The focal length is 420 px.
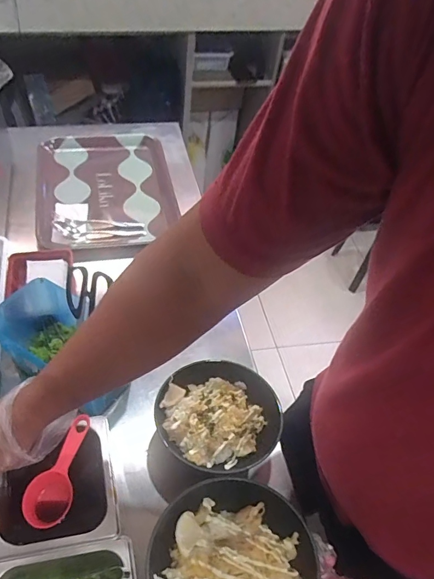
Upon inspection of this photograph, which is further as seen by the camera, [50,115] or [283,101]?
[50,115]

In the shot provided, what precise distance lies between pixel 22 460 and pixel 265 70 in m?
1.906

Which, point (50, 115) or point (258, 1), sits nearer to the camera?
point (258, 1)

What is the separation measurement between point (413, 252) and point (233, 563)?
330 millimetres

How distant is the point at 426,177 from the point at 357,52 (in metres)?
0.070

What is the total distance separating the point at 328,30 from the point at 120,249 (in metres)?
0.694

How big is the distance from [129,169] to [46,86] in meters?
0.933

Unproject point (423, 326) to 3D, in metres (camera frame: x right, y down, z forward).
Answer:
(0.129, 0.029, 0.279)

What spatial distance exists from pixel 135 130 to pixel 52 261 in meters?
0.566

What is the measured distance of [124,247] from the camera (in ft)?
2.990

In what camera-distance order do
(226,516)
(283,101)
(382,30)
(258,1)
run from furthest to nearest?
(258,1)
(226,516)
(283,101)
(382,30)

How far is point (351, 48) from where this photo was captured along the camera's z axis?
0.253 m

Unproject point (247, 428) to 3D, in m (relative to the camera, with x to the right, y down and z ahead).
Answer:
(0.043, 0.209, 0.583)

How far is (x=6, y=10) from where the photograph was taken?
4.858 feet

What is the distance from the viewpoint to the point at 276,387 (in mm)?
1735

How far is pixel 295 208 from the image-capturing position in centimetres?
30.7

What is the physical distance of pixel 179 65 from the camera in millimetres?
1794

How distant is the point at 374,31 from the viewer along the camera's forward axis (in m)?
0.243

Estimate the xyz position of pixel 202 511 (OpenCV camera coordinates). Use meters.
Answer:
(-0.017, 0.255, 0.425)

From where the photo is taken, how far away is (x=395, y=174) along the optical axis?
0.883 feet

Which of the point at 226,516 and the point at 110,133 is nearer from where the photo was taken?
the point at 226,516

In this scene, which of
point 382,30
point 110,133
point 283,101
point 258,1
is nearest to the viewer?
point 382,30

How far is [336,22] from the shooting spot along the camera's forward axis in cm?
26.1
